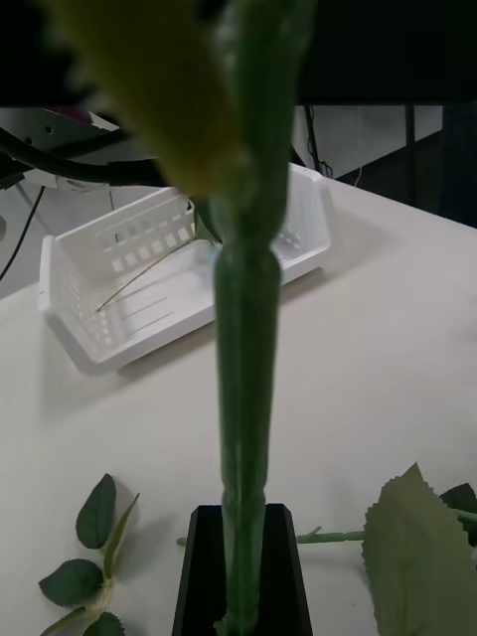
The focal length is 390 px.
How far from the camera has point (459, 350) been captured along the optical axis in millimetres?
364

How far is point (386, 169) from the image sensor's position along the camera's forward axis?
95.40 inches

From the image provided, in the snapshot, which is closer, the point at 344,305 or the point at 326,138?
the point at 344,305

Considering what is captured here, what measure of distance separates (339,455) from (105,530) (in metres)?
0.200

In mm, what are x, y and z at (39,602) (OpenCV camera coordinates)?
(-151, 221, 301)

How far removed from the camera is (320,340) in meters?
0.429

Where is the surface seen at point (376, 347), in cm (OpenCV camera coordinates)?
(14.6, 2.9, 39.8)

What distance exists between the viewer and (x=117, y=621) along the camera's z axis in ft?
0.847

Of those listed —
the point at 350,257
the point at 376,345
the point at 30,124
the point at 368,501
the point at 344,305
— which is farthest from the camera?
the point at 350,257

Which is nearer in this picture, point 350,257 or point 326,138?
point 350,257

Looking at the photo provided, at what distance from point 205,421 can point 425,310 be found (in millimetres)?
261

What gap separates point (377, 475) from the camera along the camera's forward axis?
0.299m

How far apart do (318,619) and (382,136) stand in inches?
107.69

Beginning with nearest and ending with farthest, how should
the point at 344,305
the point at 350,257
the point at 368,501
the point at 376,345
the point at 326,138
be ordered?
the point at 368,501, the point at 376,345, the point at 344,305, the point at 350,257, the point at 326,138

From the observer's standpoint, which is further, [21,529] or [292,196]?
[292,196]

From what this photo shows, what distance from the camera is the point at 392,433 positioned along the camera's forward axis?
12.65 inches

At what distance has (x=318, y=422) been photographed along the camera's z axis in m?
0.351

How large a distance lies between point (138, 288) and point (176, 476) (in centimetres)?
35.0

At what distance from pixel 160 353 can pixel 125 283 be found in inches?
8.08

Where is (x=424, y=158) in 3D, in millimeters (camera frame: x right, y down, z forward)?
(1176, -989, 2379)

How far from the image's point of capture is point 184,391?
1.415 ft

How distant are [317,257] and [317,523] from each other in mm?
317

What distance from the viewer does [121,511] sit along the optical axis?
13.41 inches
